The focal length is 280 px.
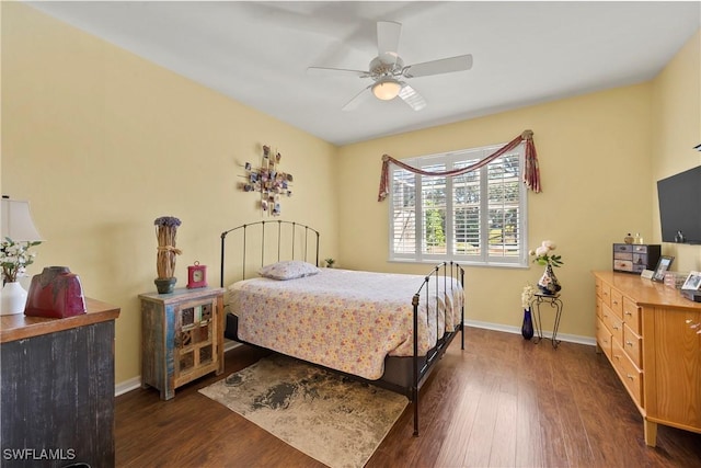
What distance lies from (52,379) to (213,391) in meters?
1.29

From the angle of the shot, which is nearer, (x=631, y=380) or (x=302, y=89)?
(x=631, y=380)

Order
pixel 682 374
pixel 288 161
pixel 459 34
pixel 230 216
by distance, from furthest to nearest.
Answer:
pixel 288 161 > pixel 230 216 > pixel 459 34 > pixel 682 374

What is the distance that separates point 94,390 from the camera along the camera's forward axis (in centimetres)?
139

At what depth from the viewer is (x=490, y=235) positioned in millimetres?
3807

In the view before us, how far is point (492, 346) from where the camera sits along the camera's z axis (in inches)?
127

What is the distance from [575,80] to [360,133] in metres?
2.66

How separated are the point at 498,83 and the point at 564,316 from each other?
2.76 metres

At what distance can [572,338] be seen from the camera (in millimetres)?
3332

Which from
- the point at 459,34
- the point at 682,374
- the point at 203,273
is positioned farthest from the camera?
the point at 203,273

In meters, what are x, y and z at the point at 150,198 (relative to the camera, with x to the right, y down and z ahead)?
(-1.83, -0.32, 2.61)

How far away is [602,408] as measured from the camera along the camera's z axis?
2082 millimetres

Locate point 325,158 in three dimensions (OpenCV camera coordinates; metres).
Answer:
(-0.42, -1.28, 4.82)

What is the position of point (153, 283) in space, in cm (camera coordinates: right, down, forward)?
(-181, 45, 262)

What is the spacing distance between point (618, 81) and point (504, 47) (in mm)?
1604

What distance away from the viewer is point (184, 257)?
9.41 ft

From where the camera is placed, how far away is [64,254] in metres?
2.10

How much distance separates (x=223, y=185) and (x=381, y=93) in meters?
2.01

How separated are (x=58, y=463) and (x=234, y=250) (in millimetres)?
2272

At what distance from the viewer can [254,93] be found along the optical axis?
3.20m

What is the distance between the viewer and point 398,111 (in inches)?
144

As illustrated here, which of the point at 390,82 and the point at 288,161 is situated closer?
the point at 390,82

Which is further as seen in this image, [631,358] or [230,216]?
[230,216]
